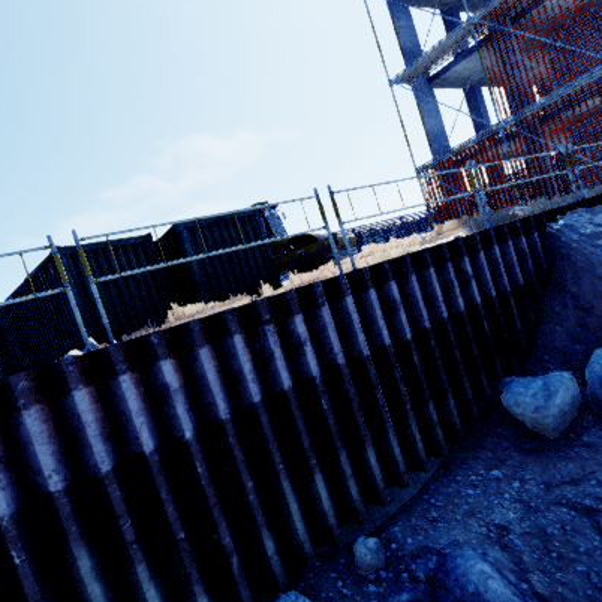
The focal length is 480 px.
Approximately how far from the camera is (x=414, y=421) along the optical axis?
7488mm

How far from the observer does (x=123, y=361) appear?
16.5 feet

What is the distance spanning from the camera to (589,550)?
556 cm

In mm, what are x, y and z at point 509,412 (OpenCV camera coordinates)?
(3442, 1908, 8206)

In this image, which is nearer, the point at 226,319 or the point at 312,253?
the point at 226,319

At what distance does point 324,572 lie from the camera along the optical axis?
5.74 metres

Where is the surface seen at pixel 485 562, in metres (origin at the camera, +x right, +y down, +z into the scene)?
(2.05, 2.95, 5.30)

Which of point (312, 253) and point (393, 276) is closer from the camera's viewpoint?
point (393, 276)

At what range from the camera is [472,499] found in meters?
6.60

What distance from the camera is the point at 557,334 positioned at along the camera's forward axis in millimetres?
9447

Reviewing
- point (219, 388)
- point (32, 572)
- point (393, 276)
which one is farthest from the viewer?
point (393, 276)

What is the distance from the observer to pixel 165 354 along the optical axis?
533 cm

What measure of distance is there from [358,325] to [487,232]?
13.0ft

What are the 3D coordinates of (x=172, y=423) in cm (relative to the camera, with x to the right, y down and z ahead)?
(-148, 142, 528)

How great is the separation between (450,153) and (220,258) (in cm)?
1368

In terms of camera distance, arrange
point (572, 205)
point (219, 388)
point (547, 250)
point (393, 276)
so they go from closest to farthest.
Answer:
point (219, 388)
point (393, 276)
point (547, 250)
point (572, 205)

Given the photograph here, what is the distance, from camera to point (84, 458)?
4.66 metres

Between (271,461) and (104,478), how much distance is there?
209cm

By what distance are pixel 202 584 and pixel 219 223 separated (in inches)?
357

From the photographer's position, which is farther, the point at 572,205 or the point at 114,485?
the point at 572,205

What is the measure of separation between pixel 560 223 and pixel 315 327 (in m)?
7.17

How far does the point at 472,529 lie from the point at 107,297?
8680 mm

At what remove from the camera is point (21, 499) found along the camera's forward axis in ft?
14.0
